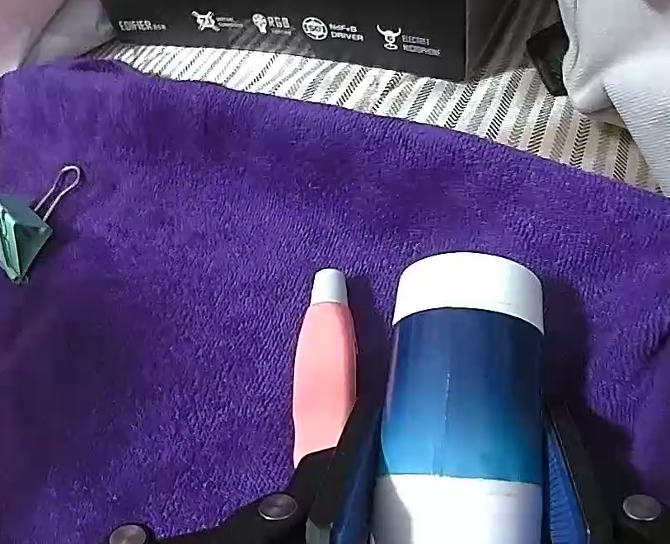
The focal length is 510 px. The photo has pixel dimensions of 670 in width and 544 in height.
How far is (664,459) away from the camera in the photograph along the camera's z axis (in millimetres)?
81

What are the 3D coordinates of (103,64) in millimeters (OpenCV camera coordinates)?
(-111, -91, 201)

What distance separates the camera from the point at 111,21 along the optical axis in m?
0.25

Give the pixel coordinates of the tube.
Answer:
[327,365]

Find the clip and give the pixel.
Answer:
(18, 233)

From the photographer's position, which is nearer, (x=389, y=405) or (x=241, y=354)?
(x=389, y=405)

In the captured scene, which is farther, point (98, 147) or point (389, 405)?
point (98, 147)

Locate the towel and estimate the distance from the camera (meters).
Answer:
[162, 382], 0.148 meters

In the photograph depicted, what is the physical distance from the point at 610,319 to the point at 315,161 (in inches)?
3.64

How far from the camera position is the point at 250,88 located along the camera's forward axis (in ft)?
0.70

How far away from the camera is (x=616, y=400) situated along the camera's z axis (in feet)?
0.34

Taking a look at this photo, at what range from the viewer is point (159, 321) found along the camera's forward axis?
158mm

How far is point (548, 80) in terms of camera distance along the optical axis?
0.588 feet

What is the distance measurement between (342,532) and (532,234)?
0.08 metres

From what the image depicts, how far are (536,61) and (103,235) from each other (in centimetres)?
18.6

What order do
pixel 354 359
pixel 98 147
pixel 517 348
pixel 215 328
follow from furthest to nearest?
pixel 98 147 > pixel 215 328 > pixel 354 359 > pixel 517 348

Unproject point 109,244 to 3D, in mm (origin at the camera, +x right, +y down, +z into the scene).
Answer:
(-87, -10, 179)

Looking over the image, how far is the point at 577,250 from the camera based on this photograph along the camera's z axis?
0.11 m

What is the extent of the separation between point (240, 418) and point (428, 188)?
0.266 feet

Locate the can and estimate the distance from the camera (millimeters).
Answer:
[463, 431], 89 millimeters

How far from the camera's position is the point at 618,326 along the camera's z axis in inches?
4.21
